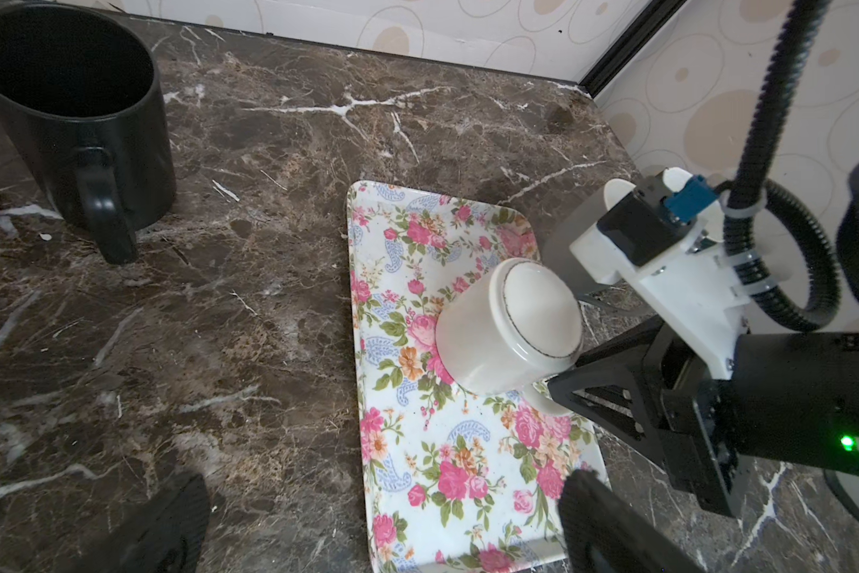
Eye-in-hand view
Should a rope on the handle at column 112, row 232 be pulled leftwards to centre it in the frame?

no

If you were moving the handle instead, would you move it left or right, as the camera sees it, to put it dead centre?

right

